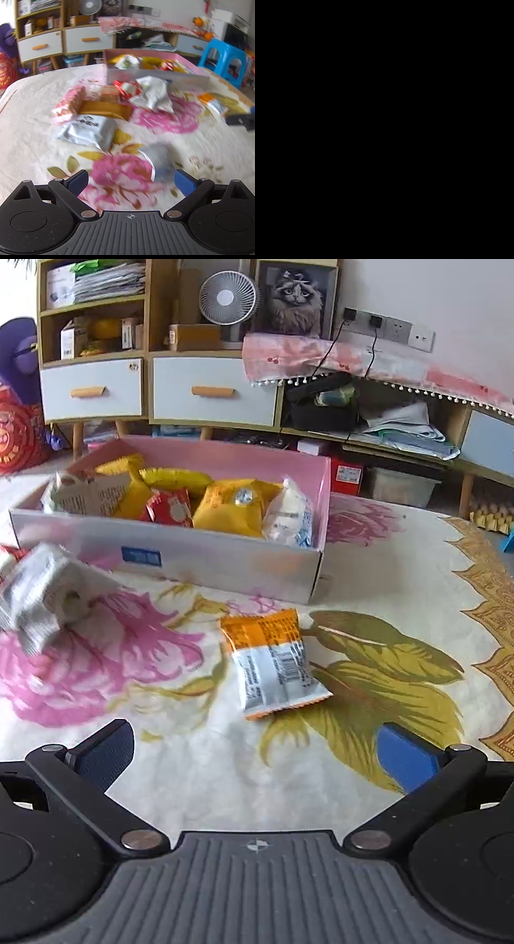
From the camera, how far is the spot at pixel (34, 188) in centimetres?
~7.4 centimeters.
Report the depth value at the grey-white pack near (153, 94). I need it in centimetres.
~23.5 centimeters.
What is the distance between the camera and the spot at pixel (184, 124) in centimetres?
~23.4 centimeters.
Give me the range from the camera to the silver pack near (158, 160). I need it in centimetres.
~16.5 centimeters.
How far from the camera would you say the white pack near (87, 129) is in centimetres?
~19.8 centimeters.
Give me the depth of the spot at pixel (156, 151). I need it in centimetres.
~17.3 centimeters.
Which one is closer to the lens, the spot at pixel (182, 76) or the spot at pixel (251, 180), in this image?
The spot at pixel (251, 180).
